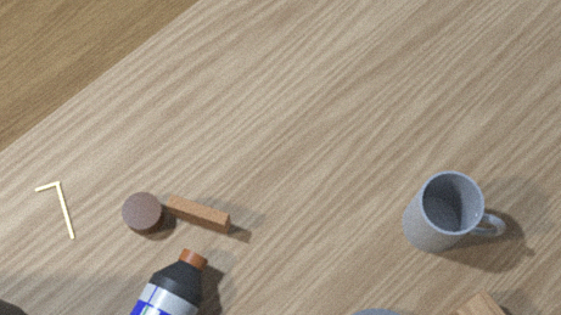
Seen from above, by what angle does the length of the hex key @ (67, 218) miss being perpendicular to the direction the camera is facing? 71 degrees
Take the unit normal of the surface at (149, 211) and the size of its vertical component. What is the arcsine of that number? 90 degrees
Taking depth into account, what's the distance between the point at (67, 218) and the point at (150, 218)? 9.8 cm
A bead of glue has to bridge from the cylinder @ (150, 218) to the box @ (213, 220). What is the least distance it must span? 0.7 cm
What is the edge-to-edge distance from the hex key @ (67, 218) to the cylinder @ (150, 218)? 5.8 cm
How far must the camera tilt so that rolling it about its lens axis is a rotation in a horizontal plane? 18 degrees
